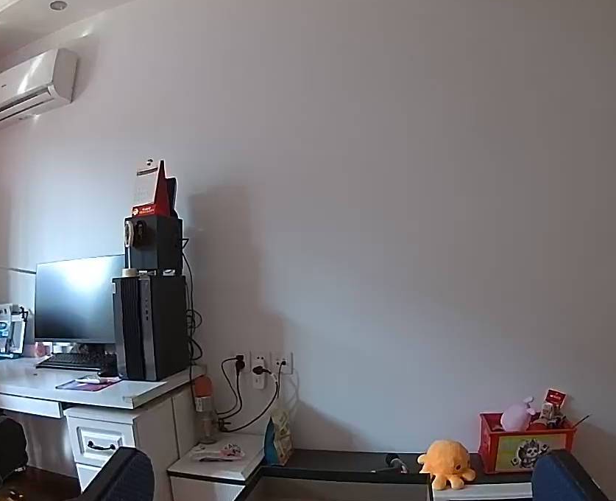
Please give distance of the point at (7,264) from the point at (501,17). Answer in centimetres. 268.3
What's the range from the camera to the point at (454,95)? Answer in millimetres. 1673
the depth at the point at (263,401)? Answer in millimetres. 1686
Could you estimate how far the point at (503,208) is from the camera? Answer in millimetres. 1591
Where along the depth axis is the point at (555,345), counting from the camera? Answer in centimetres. 149.6
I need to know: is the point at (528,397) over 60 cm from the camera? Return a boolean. true
